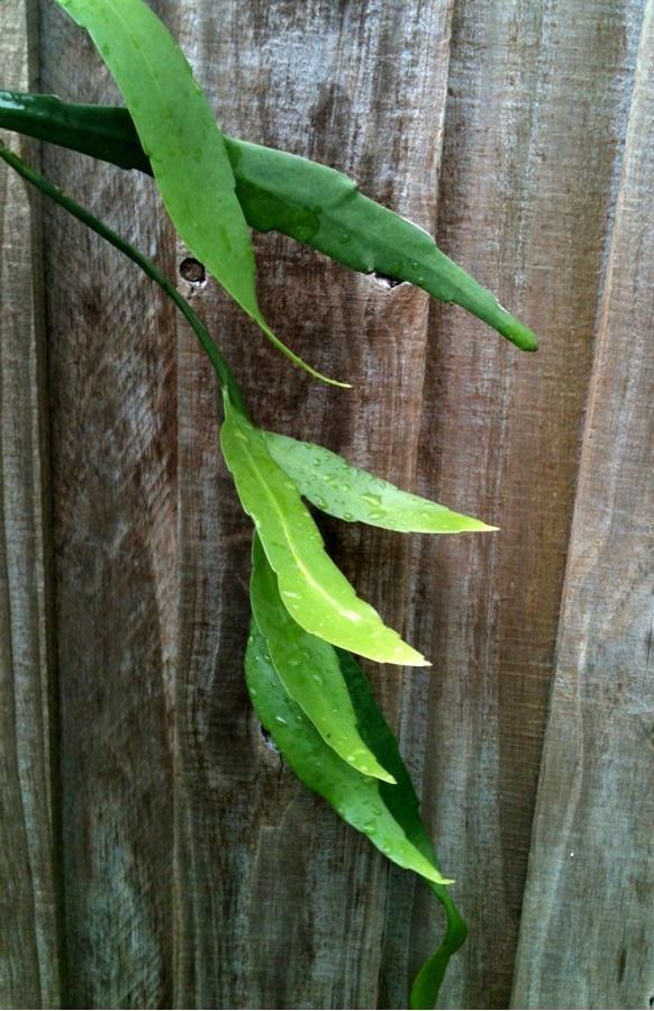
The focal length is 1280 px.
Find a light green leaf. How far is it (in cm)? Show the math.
Position in the image: (303, 550)
Edge pixels: (225, 393), (380, 661)
Apparent size = √((380 − 225)² + (661 − 393)²) = 310 px
Physical size ≈ 11.7 cm
Distance = focal length × physical size / apparent size = 1280 × 11.7 / 310 = 48.3 cm
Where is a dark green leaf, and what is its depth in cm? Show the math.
Position in the image: (326, 765)
Edge pixels: (245, 657), (441, 884)
Apparent size = √((441 − 245)² + (884 − 657)²) = 300 px
Physical size ≈ 14.1 cm
Distance = focal length × physical size / apparent size = 1280 × 14.1 / 300 = 60.2 cm
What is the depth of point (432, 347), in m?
0.636
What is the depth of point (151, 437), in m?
0.650
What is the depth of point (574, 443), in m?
0.646
